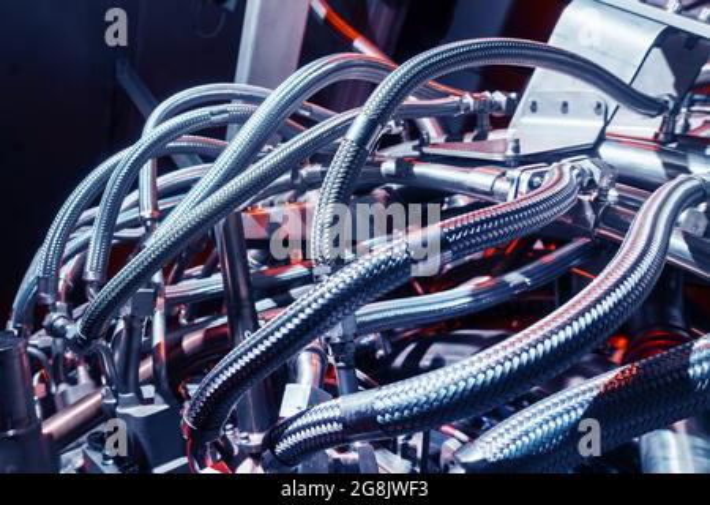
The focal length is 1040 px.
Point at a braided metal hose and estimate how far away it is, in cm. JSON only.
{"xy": [510, 354], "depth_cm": 88.7}
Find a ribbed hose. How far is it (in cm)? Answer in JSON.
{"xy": [362, 292], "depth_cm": 93.8}
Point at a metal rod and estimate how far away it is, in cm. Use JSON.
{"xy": [242, 319], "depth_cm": 123.0}
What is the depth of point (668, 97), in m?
1.373
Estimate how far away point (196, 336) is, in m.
1.396
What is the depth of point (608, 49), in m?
1.447
